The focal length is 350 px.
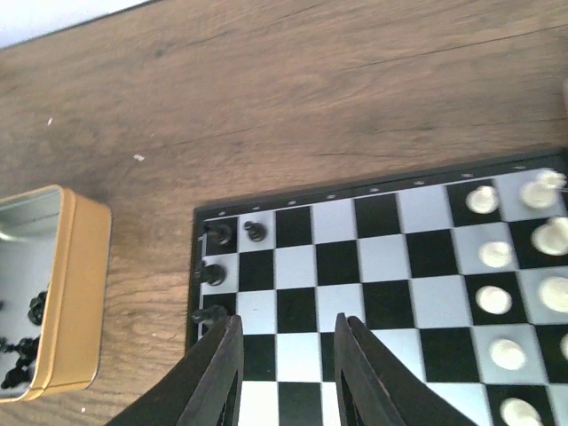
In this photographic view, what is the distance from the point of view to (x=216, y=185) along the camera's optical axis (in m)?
0.33

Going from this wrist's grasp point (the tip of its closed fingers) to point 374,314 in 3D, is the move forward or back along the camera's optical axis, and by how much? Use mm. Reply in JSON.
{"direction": "forward", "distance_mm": 135}

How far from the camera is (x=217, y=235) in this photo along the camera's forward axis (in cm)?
28.3

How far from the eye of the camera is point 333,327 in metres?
0.24

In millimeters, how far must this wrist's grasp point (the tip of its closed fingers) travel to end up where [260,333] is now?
168

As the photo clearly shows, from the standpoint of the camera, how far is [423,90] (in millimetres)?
288

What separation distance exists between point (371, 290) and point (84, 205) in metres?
0.28

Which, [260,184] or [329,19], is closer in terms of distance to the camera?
[260,184]

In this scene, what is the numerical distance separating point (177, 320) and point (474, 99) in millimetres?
305

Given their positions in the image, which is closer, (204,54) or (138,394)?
(138,394)

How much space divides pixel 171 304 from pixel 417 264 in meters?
0.21

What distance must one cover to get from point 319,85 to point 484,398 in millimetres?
273

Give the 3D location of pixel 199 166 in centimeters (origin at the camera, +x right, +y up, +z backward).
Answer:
(-8.3, 4.6, -34.5)

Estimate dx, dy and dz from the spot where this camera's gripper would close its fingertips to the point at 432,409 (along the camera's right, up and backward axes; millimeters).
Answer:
(21, 5, 44)

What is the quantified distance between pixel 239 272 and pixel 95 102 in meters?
0.32

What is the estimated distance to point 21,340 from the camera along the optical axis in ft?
1.03

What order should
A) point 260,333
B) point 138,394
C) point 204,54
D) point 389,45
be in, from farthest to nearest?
point 204,54 → point 389,45 → point 138,394 → point 260,333

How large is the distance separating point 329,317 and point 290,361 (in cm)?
4.1

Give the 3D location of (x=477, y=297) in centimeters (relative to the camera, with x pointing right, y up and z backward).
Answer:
(12.1, -5.3, -21.3)

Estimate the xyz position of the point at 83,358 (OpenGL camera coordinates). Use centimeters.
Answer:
(-17.3, -12.7, -29.8)

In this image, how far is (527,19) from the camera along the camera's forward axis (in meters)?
0.28

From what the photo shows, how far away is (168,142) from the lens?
37.0 cm

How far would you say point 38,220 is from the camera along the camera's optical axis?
15.48 inches

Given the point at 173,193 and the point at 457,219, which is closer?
the point at 457,219

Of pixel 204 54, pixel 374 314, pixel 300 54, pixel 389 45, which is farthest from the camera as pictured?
pixel 204 54

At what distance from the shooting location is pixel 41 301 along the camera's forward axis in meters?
0.34

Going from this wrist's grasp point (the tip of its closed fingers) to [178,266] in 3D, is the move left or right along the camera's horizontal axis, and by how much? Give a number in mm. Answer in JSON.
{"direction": "left", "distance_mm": 96}
